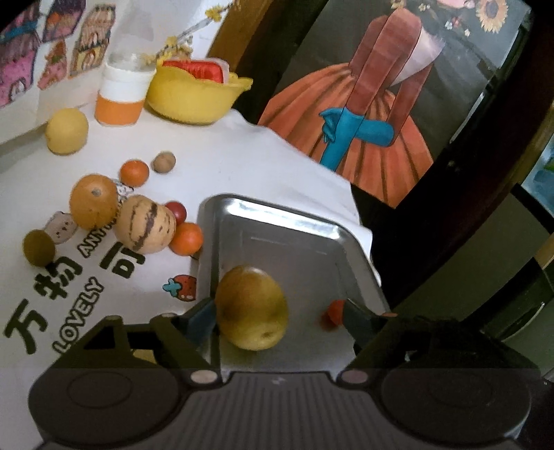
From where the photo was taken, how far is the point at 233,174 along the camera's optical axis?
1.185ft

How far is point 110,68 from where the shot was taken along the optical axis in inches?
9.34

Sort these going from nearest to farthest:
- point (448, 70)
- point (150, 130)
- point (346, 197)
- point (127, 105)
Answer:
point (127, 105) → point (150, 130) → point (346, 197) → point (448, 70)

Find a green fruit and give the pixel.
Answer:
(39, 248)

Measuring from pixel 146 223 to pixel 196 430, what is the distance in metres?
0.162

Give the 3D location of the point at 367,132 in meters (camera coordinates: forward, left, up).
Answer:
(0.761, -0.293, 0.354)

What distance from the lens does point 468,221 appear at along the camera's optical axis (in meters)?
0.692

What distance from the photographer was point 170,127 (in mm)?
381

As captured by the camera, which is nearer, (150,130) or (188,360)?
(188,360)

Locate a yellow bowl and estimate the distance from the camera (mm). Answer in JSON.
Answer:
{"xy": [194, 93], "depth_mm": 346}

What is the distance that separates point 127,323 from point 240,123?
0.500m

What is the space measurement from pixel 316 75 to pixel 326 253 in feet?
2.051

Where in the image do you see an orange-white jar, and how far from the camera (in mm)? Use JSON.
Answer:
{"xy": [121, 99], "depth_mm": 276}

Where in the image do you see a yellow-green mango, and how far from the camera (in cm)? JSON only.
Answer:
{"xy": [252, 308], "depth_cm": 15.6}

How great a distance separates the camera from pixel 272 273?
0.842 ft

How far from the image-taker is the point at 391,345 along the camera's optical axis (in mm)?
75

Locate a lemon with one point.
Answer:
(68, 131)

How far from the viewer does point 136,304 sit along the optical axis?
16.5 centimetres

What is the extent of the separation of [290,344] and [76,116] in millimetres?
340

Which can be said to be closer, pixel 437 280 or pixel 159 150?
pixel 159 150

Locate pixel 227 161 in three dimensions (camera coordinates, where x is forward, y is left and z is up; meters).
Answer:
(0.383, 0.081, 0.122)

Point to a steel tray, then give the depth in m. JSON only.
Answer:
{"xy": [274, 222], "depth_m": 0.315}

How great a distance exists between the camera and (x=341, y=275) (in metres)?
0.301
